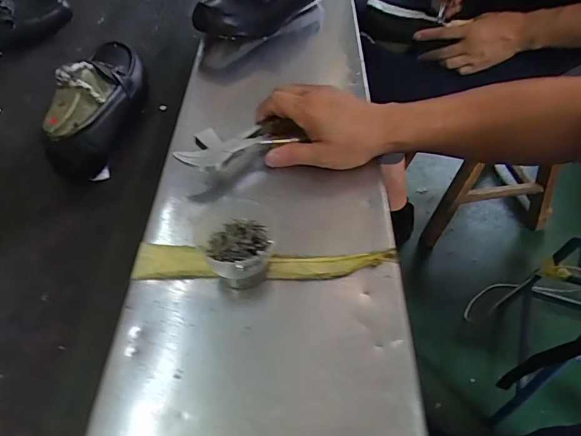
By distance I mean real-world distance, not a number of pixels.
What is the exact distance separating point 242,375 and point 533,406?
0.962m

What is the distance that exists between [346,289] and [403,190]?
0.875m

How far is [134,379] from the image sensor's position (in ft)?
0.996

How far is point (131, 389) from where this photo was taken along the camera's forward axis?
298 mm

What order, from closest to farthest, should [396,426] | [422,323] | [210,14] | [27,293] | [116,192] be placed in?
[396,426] < [27,293] < [116,192] < [210,14] < [422,323]

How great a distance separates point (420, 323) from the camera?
1123mm

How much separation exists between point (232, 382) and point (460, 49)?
0.745 metres

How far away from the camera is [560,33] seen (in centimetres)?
74.7

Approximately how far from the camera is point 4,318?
37.7 cm

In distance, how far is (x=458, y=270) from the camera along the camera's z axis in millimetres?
1231

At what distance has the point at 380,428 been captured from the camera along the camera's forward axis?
284 millimetres

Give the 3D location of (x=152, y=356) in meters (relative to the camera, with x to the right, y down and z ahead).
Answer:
(-0.102, 0.102, 0.314)

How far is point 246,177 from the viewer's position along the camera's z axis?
0.444 m

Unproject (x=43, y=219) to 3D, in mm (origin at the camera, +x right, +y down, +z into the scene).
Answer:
(-257, 2, 444)

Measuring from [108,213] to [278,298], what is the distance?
0.773 feet

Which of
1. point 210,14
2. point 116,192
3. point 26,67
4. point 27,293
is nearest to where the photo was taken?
point 27,293

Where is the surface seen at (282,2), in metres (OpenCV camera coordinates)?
(-0.012, -0.299, 0.592)

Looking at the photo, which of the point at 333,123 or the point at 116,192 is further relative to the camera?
the point at 116,192

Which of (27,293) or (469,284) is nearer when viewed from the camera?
(27,293)

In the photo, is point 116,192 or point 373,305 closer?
point 373,305

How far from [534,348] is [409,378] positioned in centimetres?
85.8

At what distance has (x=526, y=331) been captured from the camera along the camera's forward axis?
991mm

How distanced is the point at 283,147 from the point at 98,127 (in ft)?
0.687
